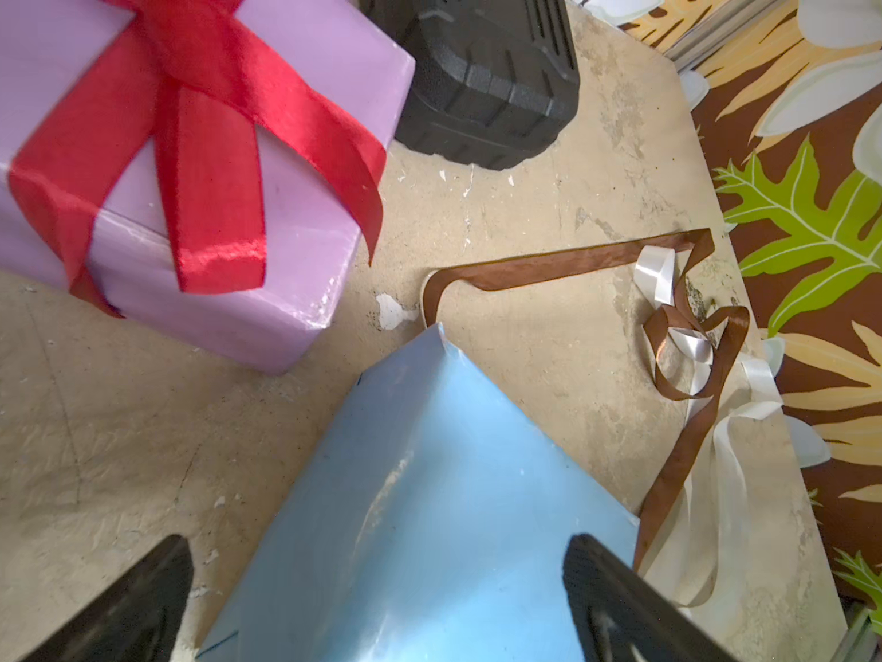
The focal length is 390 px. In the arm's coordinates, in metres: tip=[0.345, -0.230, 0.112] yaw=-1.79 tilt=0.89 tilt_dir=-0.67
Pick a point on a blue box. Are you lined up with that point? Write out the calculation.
Blue box: pixel (402, 506)
Spot straight below the gripper: (345, 542)
Gap right in the image ≈ 0.017 m
Gap up in the image ≈ 0.009 m
Image right, in the arm's axes = (cos(yaw), sin(yaw)) = (cos(-1.79), sin(-1.79)) = (-0.217, -0.976)
Image up, in the arm's axes = (-sin(yaw), cos(yaw)) = (0.976, -0.217)
Move = gap right · image right + gap up · image up = 0.017 · (-0.217, -0.976) + 0.009 · (0.976, -0.217) = (0.005, -0.019) m
Goal = tip + move = (0.345, -0.230) + (0.005, -0.019) = (0.350, -0.249) m
Distance to move = √(0.005² + (-0.019)²) = 0.01965 m
Lined up (within 0.02 m)? 0.01965 < 0.02, so yes
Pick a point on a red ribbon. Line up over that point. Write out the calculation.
Red ribbon: pixel (217, 262)
Spot straight below the gripper: (345, 542)
Gap right in the image ≈ -0.045 m
Gap up in the image ≈ 0.065 m
Image right, in the arm's axes = (cos(yaw), sin(yaw)) = (cos(-1.79), sin(-1.79)) = (-0.217, -0.976)
Image up, in the arm's axes = (-sin(yaw), cos(yaw)) = (0.976, -0.217)
Move = gap right · image right + gap up · image up = -0.045 · (-0.217, -0.976) + 0.065 · (0.976, -0.217) = (0.073, 0.030) m
Goal = tip + move = (0.345, -0.230) + (0.073, 0.030) = (0.418, -0.200) m
Distance to move = √(0.073² + 0.030²) = 0.079 m
Lined up already (within 0.02 m)? 0.079 ≥ 0.02, so no
